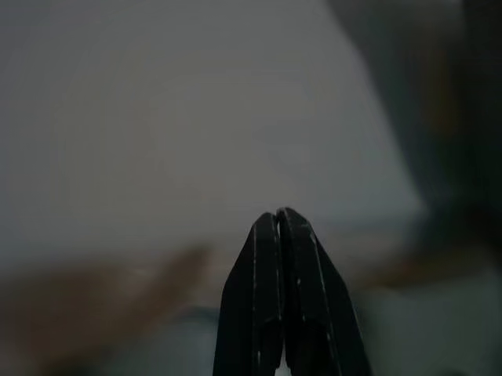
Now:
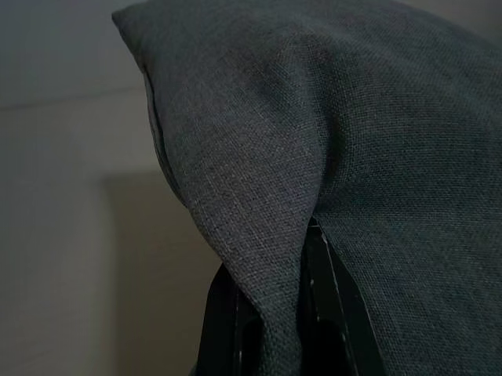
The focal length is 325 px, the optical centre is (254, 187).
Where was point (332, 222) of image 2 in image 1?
out of view
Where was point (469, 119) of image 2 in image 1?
out of view
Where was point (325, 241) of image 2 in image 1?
on the gripper
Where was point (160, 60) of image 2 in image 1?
out of view
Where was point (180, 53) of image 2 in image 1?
out of view
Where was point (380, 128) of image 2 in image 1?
out of view
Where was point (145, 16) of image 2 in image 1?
out of view
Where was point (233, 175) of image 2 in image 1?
out of view
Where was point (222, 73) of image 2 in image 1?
out of view
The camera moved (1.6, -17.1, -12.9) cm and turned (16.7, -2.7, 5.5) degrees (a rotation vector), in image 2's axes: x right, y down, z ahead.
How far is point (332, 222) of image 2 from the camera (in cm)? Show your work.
Same point in image 1: out of view, so can't triangulate
Depth ≈ 10.3 cm
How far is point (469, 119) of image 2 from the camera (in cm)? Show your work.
Same point in image 1: out of view, so can't triangulate
Depth ≈ 10.6 cm
